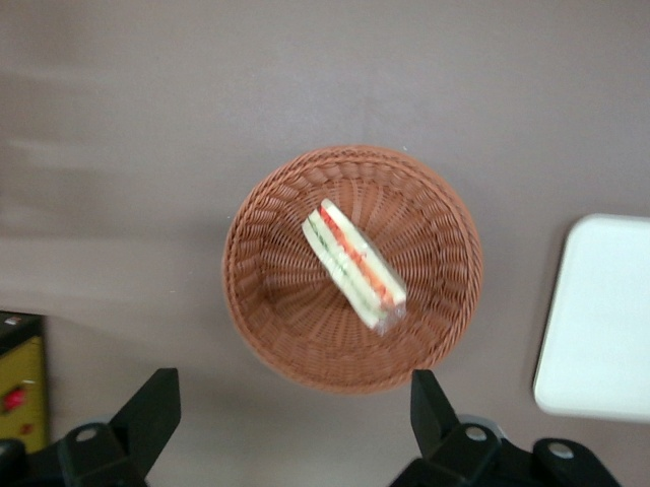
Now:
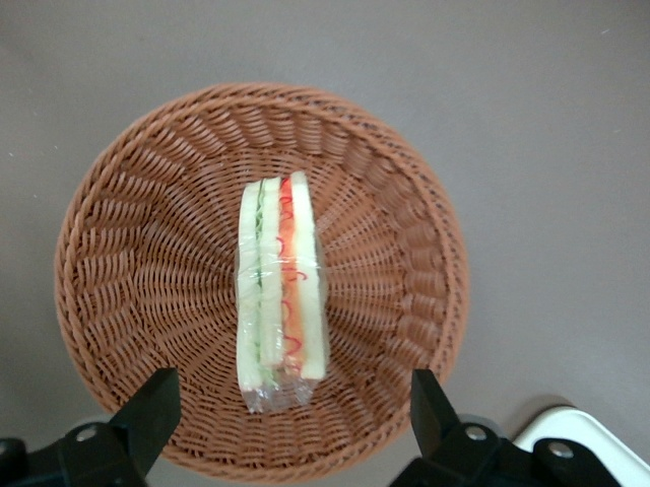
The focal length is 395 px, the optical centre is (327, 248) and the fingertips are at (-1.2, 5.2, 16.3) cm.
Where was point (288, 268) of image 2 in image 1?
[354, 255]
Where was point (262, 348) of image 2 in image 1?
[367, 302]
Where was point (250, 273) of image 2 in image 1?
[337, 271]
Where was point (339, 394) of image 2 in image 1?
[431, 303]
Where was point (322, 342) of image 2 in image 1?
[395, 281]
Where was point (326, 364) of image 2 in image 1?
[405, 291]
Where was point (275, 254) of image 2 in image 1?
[342, 252]
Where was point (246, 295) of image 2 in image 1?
[343, 283]
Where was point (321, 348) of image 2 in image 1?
[396, 284]
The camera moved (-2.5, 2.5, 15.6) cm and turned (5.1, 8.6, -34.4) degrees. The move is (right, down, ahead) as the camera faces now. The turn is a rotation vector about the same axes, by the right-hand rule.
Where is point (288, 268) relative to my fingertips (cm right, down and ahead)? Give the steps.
In image 1: (354, 255)
Lens distortion: small
With the camera's turn undone = (354, 255) rotated by (-5.1, -8.6, 34.4) degrees = (279, 285)
Shift in y = 285 − 268 = 17 px
Pixels from centre = 285 − 248 = 37 px
Depth = (focal length × move down − pixels from centre × move ahead) ÷ shift = (395 × 2.5 − 37 × 15.6) ÷ 17 = (987.5 − 577.2) ÷ 17 = 410.3 ÷ 17 = 24.1 cm
Right of the camera = (x − centre x) × depth ÷ focal length = (288 − 327) × 24.1 ÷ 395 = -2.4 cm
Down from the camera = (y − centre y) × depth ÷ focal length = (268 − 248) × 24.1 ÷ 395 = 1.2 cm
Offset = (right, down, depth) − fingertips = (-2.4, 1.2, 24.1) − (-1.2, 5.2, 16.3) = (-1.2, -4.0, 7.8) cm
If I closed now, would that point be between the fingertips? no
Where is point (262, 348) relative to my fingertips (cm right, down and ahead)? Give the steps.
In image 1: (367, 302)
Lens distortion: small, but there's too little parallax to triangulate reliably
Estimated depth ≈ 21.1 cm
Right of the camera = (x − centre x) × depth ÷ focal length = (262 − 327) × 21.1 ÷ 395 = -3.5 cm
Down from the camera = (y − centre y) × depth ÷ focal length = (348 − 248) × 21.1 ÷ 395 = 5.3 cm
Offset = (right, down, depth) − fingertips = (-3.5, 5.3, 21.1) − (-1.2, 5.2, 16.3) = (-2.3, 0.1, 4.8) cm
If I closed now, would that point be between the fingertips? no
